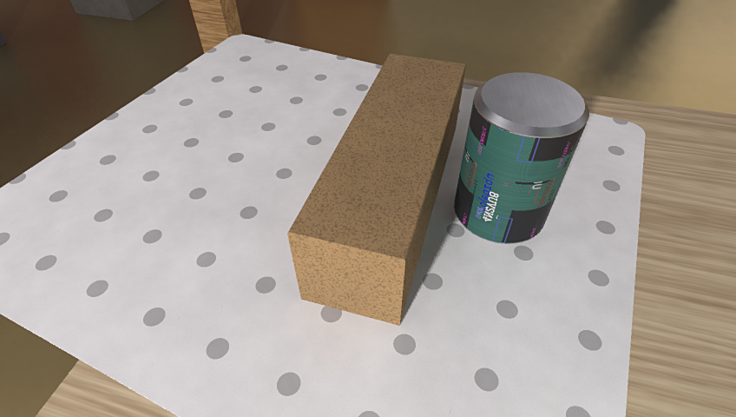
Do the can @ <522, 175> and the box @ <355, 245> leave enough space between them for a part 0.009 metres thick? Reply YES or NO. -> YES
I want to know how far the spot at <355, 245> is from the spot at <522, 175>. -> About 0.123 metres
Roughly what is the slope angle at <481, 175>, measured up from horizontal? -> About 90 degrees
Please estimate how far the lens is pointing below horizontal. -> About 46 degrees
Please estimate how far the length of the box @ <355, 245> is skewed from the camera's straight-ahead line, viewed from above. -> About 17 degrees
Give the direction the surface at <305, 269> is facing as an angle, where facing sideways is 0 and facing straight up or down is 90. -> About 0 degrees
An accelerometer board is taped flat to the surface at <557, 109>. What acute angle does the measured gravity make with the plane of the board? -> About 90 degrees
